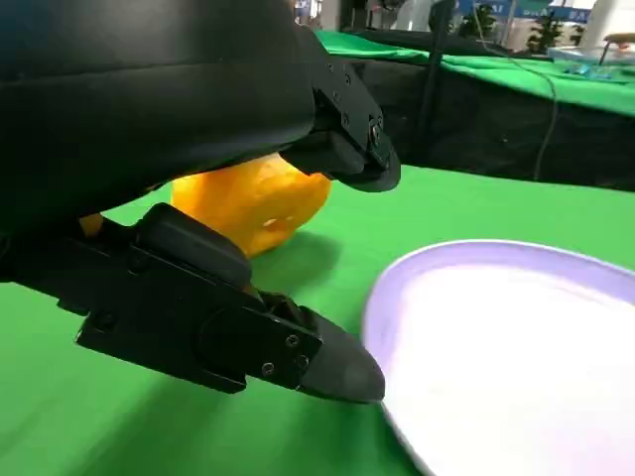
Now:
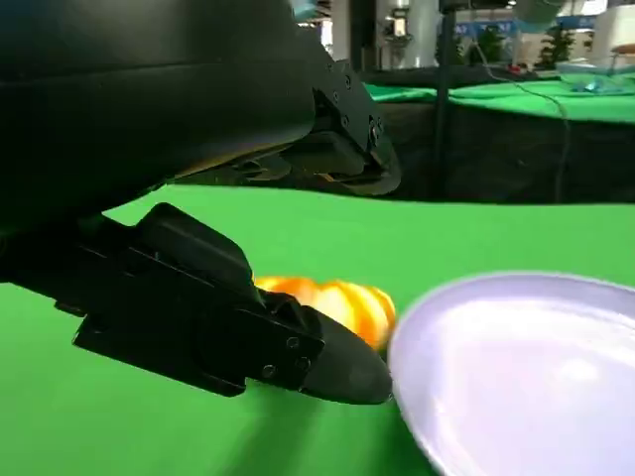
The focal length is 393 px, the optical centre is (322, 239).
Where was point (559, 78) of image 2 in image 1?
[551, 60]
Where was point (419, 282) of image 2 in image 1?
[395, 244]
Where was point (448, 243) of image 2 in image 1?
[429, 208]
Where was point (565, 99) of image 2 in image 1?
[556, 79]
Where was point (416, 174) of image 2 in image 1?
[398, 140]
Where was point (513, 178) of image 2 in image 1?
[495, 155]
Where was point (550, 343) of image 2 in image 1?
[529, 318]
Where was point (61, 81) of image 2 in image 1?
on the gripper
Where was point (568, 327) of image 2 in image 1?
[548, 304]
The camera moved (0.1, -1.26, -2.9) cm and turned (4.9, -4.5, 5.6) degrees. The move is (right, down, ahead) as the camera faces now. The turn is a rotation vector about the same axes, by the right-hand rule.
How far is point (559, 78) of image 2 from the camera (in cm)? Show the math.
In image 1: (551, 60)
Lens distortion: small
Corrected for the turn = (551, 60) rotated by (-4.9, 4.5, -5.6) degrees = (567, 69)
Parallax in y = 69 - 78 = -9 px, too small to triangulate
Depth: about 97.6 cm
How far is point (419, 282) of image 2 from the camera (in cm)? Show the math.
In image 1: (395, 244)
Lens distortion: small
Corrected for the turn = (395, 244) rotated by (-4.9, 4.5, -5.6) degrees = (430, 269)
Parallax in y = 269 - 282 = -13 px
Pixels from centre = 269 - 239 = 30 px
Depth = (focal length * move down - pixels from centre * move ahead) / parallax = (393 * (-1.26) - 30 * (-2.9)) / (-13) = (-495.18 - (-87)) / (-13) = -408.18 / (-13) = 31.4 cm
